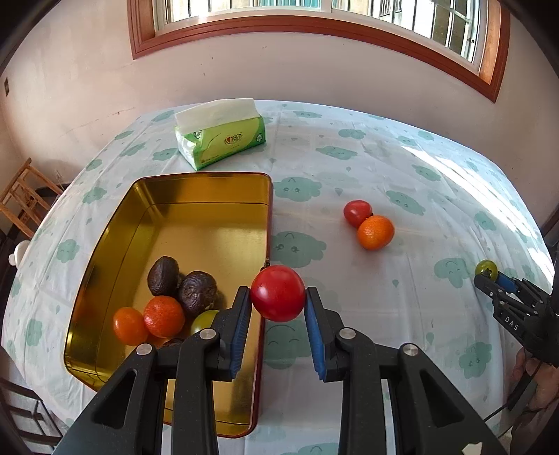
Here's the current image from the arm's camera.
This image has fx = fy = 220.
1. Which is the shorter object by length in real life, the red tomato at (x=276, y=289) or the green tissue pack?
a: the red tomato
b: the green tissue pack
a: the red tomato
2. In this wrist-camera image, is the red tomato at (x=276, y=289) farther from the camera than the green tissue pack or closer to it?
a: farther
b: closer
b: closer
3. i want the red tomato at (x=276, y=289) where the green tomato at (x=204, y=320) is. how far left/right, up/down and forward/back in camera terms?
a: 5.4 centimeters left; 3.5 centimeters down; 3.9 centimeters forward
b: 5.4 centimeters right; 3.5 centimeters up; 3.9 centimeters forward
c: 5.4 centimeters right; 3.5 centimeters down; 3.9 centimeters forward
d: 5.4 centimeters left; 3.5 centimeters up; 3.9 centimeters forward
a: 5.4 centimeters left; 3.5 centimeters down; 3.9 centimeters forward
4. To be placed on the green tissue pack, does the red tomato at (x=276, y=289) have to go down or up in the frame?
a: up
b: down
a: up
